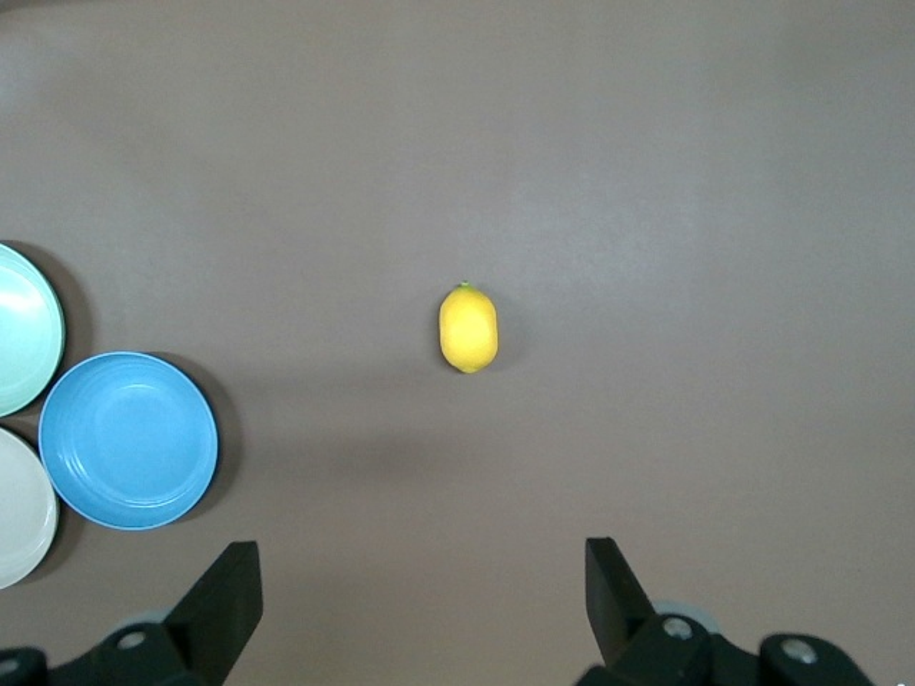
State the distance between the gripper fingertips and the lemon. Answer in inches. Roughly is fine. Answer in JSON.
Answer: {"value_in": 15}
